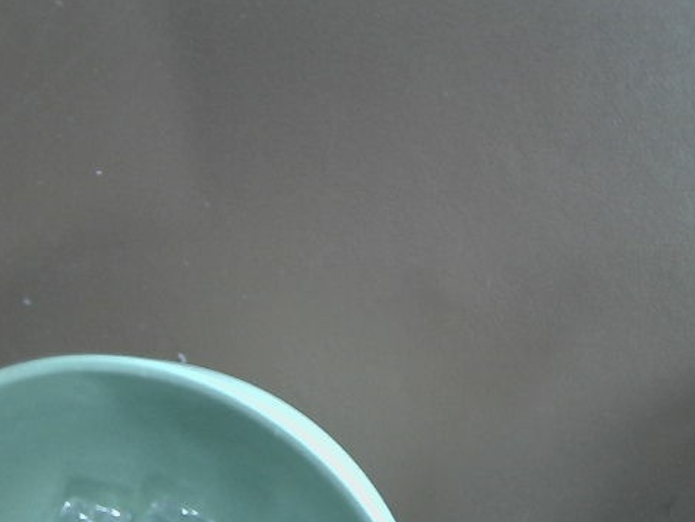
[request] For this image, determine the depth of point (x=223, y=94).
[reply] 7.1 inches
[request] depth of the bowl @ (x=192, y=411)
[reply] 7.1 inches
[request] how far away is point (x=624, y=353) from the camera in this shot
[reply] 7.1 inches
